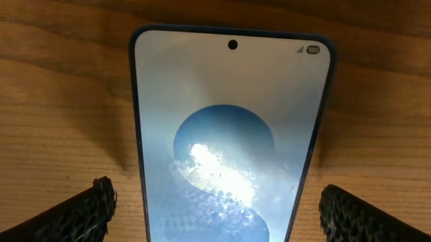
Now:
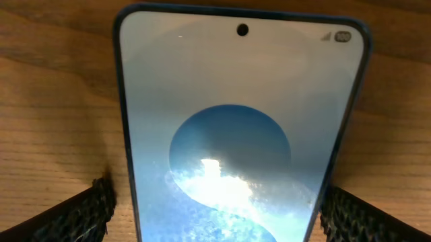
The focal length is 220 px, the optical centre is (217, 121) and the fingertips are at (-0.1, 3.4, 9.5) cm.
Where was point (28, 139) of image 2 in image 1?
[54, 134]
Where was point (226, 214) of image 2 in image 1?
[222, 199]
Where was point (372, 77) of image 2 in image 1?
[342, 82]
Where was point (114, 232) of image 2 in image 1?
[124, 217]
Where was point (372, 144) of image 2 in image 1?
[347, 139]
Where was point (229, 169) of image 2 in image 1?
[224, 159]
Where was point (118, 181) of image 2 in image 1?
[130, 170]
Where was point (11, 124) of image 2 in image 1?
[40, 121]
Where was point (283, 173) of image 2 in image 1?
[270, 163]
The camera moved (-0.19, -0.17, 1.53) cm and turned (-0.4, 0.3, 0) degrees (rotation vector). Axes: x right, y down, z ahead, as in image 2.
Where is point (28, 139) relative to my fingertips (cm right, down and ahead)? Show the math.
Same point in image 1: (54, 134)
Lens distortion: small
Corrected for the turn = (54, 134) rotated by (0.4, -0.3, 0) degrees = (52, 133)
Parallax in x = 52 - 28 = 24 px
Pixels from centre = 52 - 217 = -165 px
Depth = (focal length × move right - pixels from centre × move ahead) / parallax = (220 × (-0.19) - (-165) × 1.53) / 24 = (-41.8 - (-252.45)) / 24 = 210.65 / 24 = 8.8 cm
Right of the camera = (x - centre x) × depth / focal length = (28 - 217) × 8.8 / 220 = -7.6 cm
Down from the camera = (y - centre y) × depth / focal length = (139 - 121) × 8.8 / 220 = 0.7 cm
Offset = (right, down, depth) - fingertips = (-7.6, 0.7, 8.8) - (-0.1, 3.4, 9.5) = (-7.5, -2.7, -0.7) cm
Would the fingertips close on that exact spot? no
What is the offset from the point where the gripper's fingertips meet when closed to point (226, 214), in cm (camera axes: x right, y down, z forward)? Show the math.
Same point in image 1: (222, 199)
Lens distortion: small
Corrected for the turn = (222, 199) rotated by (0.4, -0.3, 0) degrees = (221, 197)
Parallax in y = 197 - 214 = -17 px
Pixels from centre = 197 - 121 = 76 px
Depth = (focal length × move down - pixels from centre × move ahead) / parallax = (220 × (-0.17) - 76 × 1.53) / (-17) = (-37.4 - 116.28) / (-17) = -153.68 / (-17) = 9.0 cm
Right of the camera = (x - centre x) × depth / focal length = (226 - 217) × 9.0 / 220 = 0.4 cm
Down from the camera = (y - centre y) × depth / focal length = (214 - 121) × 9.0 / 220 = 3.8 cm
Offset = (right, down, depth) - fingertips = (0.4, 3.8, 9.0) - (-0.1, 3.4, 9.5) = (0.5, 0.4, -0.5) cm
Would the fingertips close on that exact spot? yes
